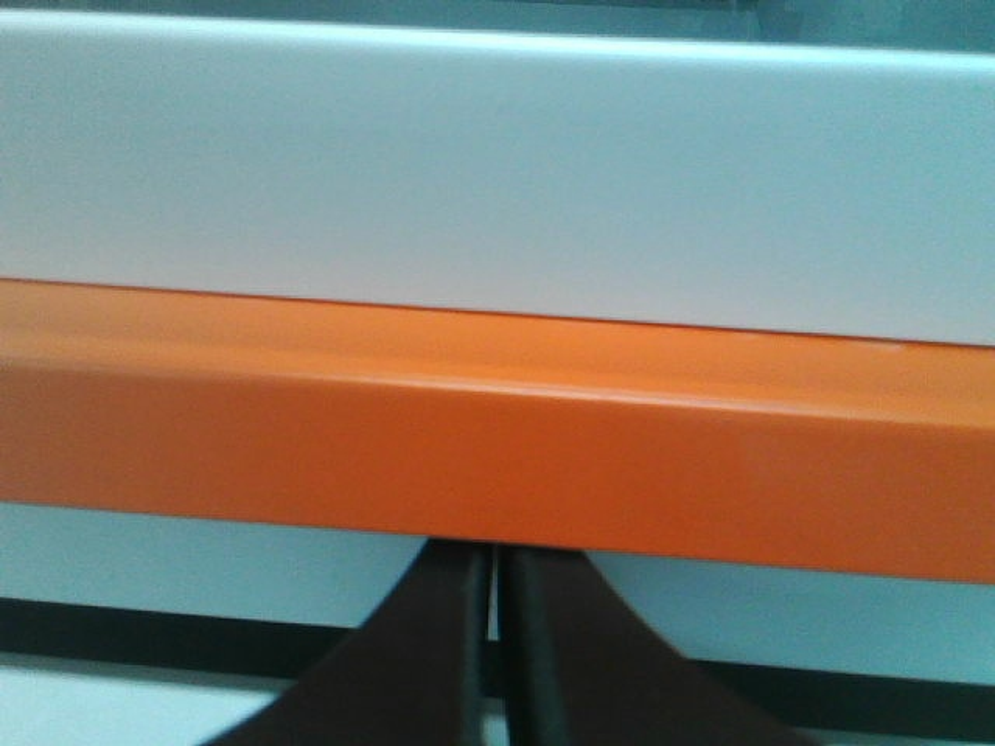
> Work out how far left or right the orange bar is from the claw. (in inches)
To be in line with the orange bar, the fingertips should slide 1.0 in to the right.
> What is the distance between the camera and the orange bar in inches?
The orange bar lies at roughly 3.4 in from the camera.
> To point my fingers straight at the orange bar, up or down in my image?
In my own camera frame, to point at the orange bar I have to go up.
